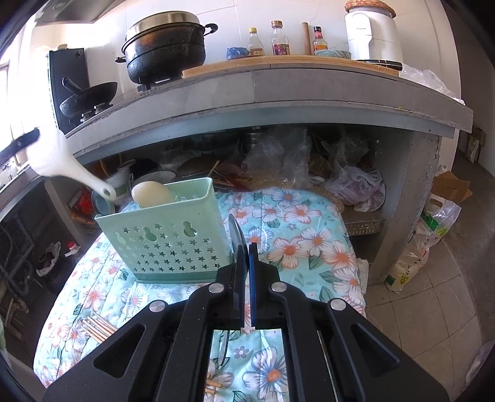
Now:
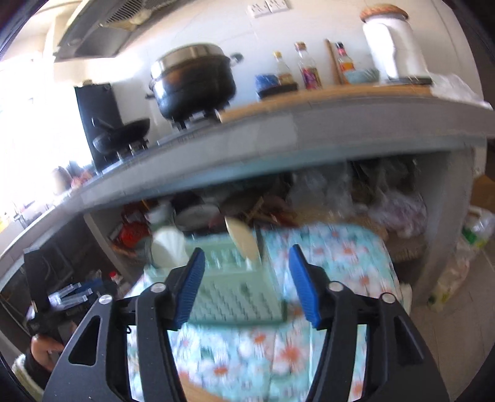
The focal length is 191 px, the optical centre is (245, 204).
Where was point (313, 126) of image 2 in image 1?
[271, 84]
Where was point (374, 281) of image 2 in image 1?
[327, 242]
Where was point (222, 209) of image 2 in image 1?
[178, 173]
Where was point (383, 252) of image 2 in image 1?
[338, 218]
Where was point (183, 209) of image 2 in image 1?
[141, 175]
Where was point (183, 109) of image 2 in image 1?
[151, 70]
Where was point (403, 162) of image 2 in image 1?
[364, 140]
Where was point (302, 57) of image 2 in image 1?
[276, 33]
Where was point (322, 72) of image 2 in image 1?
[294, 51]
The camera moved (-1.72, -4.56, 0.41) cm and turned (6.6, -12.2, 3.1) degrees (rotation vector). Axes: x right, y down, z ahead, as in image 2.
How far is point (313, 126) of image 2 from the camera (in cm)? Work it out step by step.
Match in image 1: (271, 84)
Lens distortion: too large to triangulate
Depth ~ 27.1 cm
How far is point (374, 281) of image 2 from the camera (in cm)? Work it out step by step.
Match in image 1: (327, 242)
Lens distortion: too large to triangulate
Depth ~ 25.8 cm
